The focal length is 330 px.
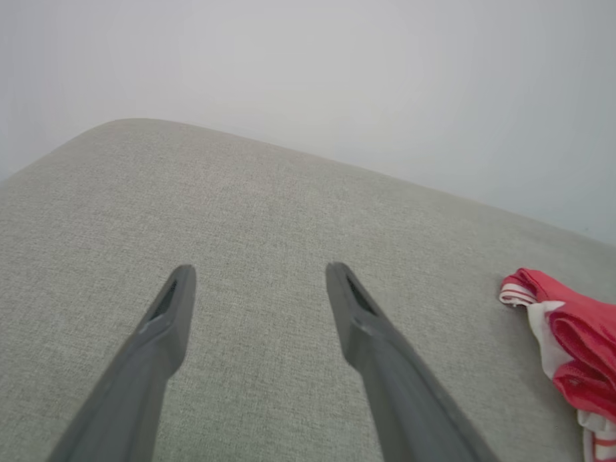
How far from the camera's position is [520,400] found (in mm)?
223

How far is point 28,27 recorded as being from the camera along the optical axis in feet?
1.52

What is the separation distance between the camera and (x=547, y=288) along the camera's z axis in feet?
0.91

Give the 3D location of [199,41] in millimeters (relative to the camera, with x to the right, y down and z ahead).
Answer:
(-175, -310, 501)

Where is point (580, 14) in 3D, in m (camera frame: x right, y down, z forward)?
(0.406, -0.322, 0.504)

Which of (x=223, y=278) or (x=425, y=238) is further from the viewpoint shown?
(x=425, y=238)

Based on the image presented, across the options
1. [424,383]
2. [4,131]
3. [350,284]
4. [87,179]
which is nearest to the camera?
[424,383]

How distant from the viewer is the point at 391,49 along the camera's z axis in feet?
1.72

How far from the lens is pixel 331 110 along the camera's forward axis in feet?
1.90

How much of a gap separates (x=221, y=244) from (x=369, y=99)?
43.1 centimetres

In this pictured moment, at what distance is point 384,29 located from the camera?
0.51m

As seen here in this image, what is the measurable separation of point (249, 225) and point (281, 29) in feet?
1.26

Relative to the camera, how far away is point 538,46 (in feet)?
1.74

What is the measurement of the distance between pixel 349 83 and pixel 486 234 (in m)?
0.33

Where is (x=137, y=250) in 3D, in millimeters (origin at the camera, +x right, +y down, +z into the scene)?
(-125, 15, 227)

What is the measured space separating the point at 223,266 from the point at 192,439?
11.1cm

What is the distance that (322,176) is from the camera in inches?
15.75

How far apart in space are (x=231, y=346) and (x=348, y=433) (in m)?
0.08

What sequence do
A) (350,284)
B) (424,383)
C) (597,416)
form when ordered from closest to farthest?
(424,383)
(350,284)
(597,416)

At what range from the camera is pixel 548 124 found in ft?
1.99

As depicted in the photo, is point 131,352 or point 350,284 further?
point 350,284

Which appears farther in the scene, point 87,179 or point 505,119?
point 505,119

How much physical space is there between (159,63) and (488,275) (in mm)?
561
